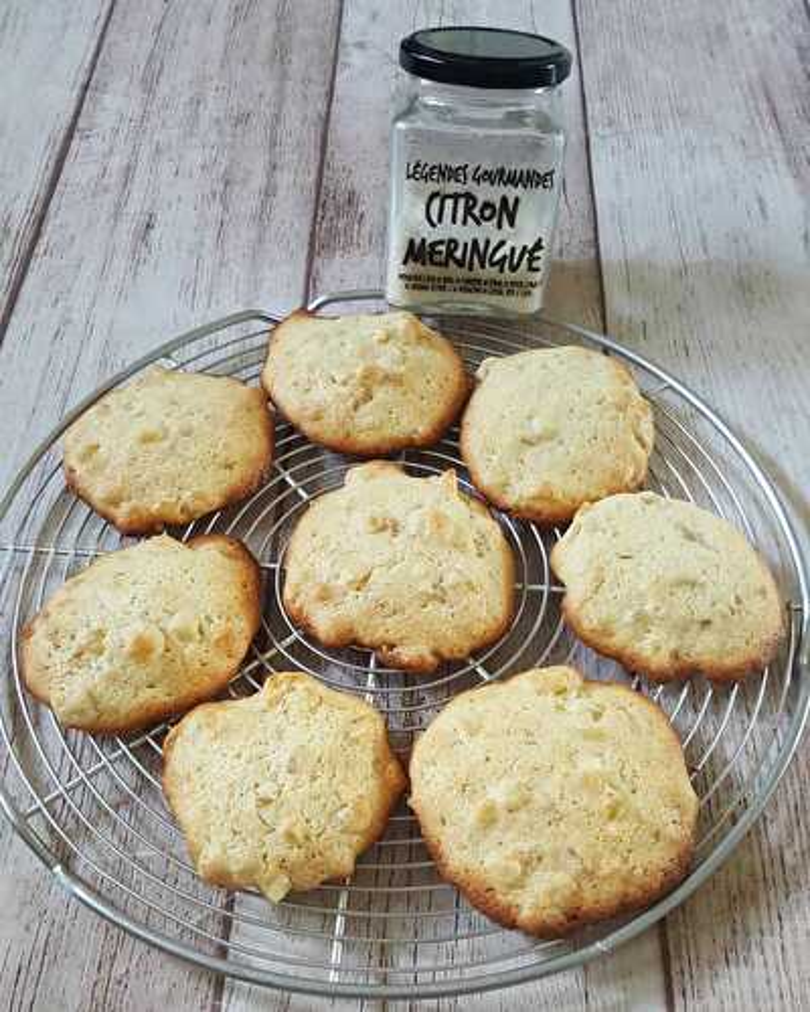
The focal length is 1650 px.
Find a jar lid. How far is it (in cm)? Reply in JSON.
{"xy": [484, 57], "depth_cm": 58.0}
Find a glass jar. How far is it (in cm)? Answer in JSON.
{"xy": [474, 171], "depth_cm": 60.5}
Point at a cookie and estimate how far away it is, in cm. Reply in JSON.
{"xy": [553, 800], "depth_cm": 50.5}
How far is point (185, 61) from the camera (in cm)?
80.2
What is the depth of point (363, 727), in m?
0.526
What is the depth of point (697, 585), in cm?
55.1
